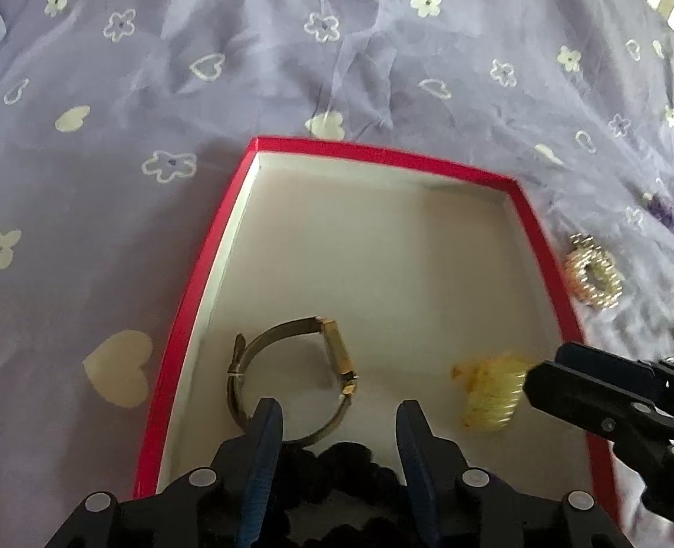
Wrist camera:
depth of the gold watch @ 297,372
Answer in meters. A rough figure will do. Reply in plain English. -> The gold watch @ 297,372 has a depth from the camera of 0.17 m.
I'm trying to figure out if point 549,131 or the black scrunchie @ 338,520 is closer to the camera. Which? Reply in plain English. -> Between point 549,131 and the black scrunchie @ 338,520, the one that comes first in depth is the black scrunchie @ 338,520.
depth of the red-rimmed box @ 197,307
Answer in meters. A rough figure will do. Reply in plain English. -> Measured from the camera, the red-rimmed box @ 197,307 is 0.17 m away.
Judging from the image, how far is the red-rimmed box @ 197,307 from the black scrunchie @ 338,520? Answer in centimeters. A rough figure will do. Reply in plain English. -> The Euclidean distance from the red-rimmed box @ 197,307 to the black scrunchie @ 338,520 measures 11 cm.
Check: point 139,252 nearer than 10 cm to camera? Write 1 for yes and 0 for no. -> 0
